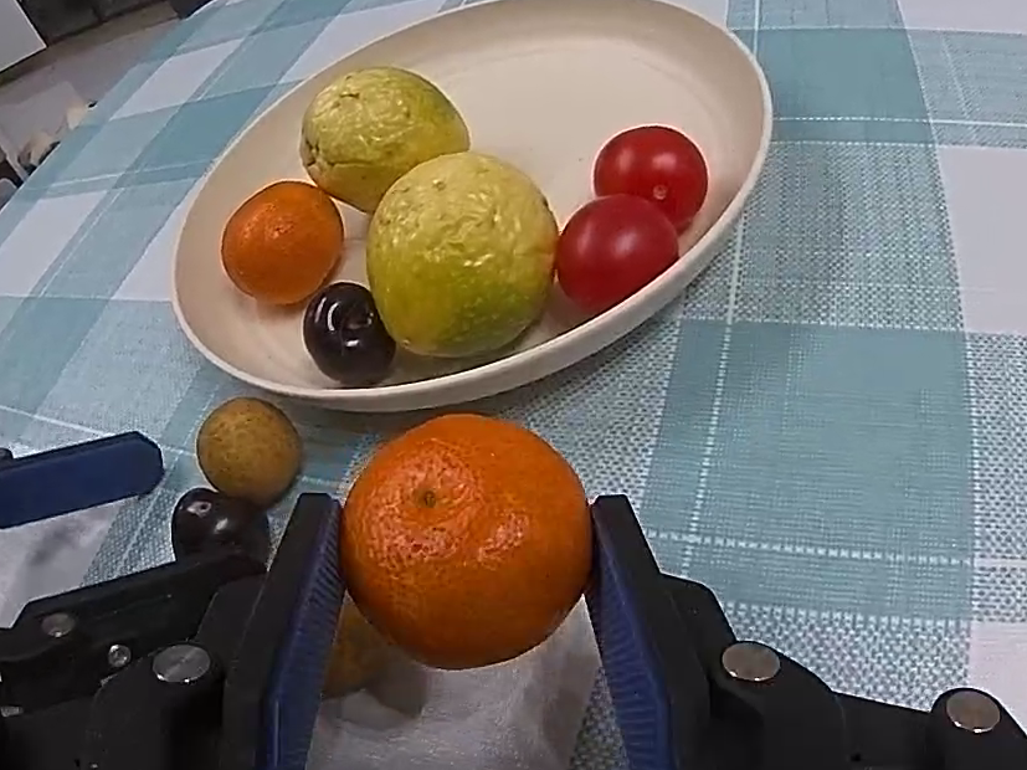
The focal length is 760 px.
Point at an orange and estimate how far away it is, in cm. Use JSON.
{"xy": [463, 519], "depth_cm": 10.5}
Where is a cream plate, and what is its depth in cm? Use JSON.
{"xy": [547, 77], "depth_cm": 27.5}
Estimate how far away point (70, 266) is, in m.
0.333
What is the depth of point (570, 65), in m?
0.275
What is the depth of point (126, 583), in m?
0.138
